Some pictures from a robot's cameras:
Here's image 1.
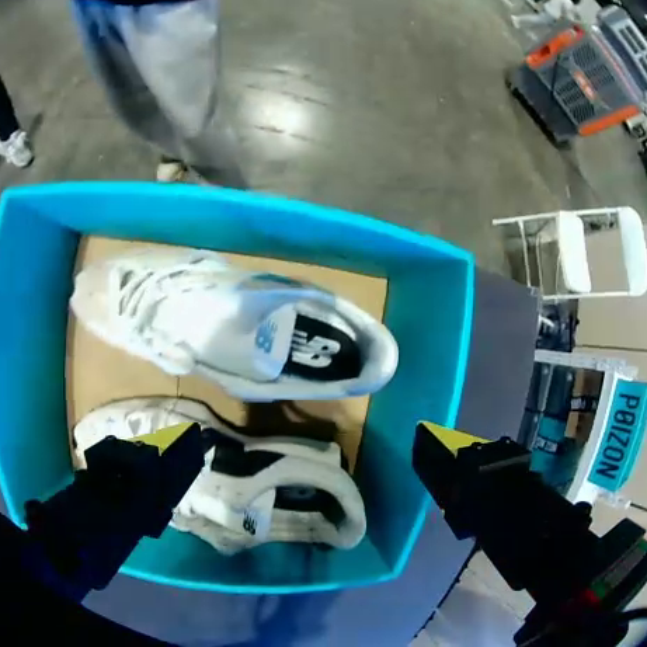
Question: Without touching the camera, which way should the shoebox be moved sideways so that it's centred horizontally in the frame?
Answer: Right.

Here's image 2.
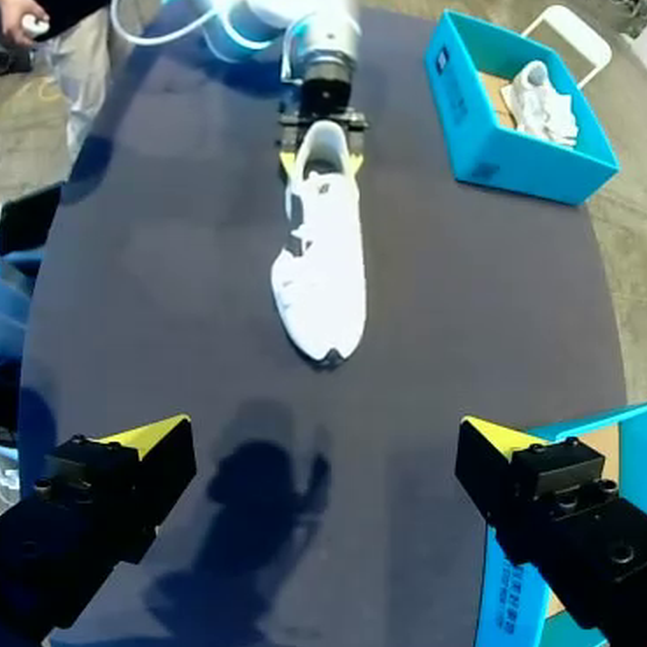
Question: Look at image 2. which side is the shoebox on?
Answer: Right.

